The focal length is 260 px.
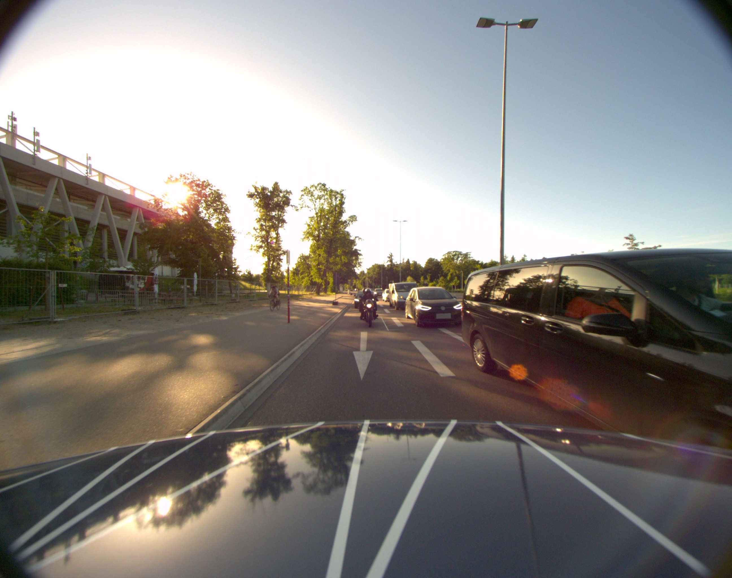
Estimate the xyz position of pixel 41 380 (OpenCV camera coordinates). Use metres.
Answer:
(-5.49, 1.49, 4.33)

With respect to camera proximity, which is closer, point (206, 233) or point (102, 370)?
point (102, 370)

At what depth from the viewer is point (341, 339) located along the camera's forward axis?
28.7 feet

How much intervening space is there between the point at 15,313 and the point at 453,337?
65.5 ft

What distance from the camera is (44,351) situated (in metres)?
6.23

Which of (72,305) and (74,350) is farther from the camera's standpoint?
(72,305)

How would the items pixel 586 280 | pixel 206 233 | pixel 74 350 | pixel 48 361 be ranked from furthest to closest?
pixel 206 233
pixel 74 350
pixel 48 361
pixel 586 280

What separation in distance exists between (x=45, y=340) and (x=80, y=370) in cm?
452

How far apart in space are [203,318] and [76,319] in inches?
207

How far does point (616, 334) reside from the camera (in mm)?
2554

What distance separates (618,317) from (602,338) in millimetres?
755

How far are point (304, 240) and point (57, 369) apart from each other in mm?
55369

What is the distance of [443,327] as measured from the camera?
10.2 metres

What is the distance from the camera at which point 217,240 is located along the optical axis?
38.9 meters

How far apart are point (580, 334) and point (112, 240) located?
97.3m

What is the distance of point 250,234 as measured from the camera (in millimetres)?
42501

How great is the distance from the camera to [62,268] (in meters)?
14.6

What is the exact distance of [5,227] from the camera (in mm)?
49280

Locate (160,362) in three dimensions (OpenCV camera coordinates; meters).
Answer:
(-4.37, 1.49, 5.42)

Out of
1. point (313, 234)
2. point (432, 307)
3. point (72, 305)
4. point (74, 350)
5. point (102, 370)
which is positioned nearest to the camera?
point (102, 370)

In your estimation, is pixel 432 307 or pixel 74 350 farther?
pixel 432 307

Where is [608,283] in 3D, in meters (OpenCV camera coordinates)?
(2.17, -0.08, 2.32)

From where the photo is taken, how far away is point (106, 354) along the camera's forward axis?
5.98m
